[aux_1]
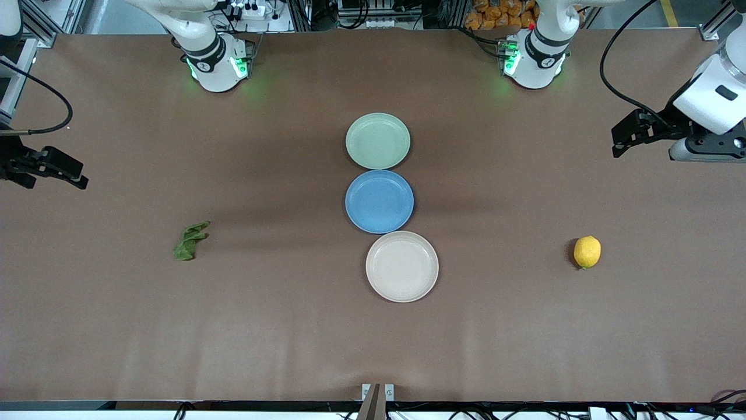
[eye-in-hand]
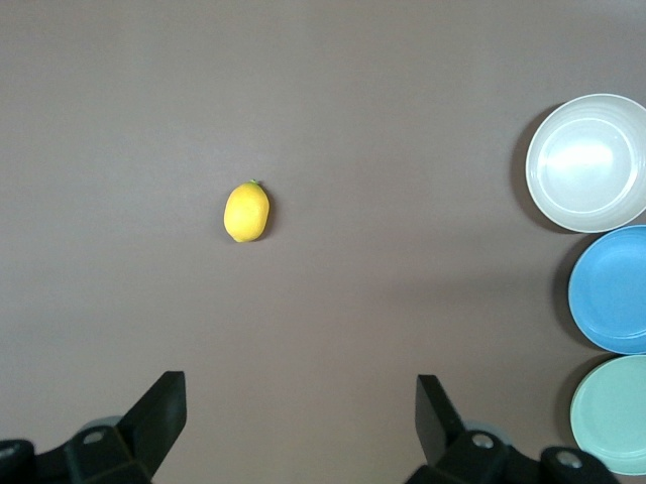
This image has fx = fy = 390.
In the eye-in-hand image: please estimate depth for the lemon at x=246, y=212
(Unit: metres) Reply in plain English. The camera sees the lemon at x=246, y=212 at a depth of 0.557 m.
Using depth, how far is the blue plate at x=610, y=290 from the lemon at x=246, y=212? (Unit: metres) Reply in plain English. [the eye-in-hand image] A straight line from the blue plate at x=610, y=290 to the lemon at x=246, y=212 would be 0.564 m long.
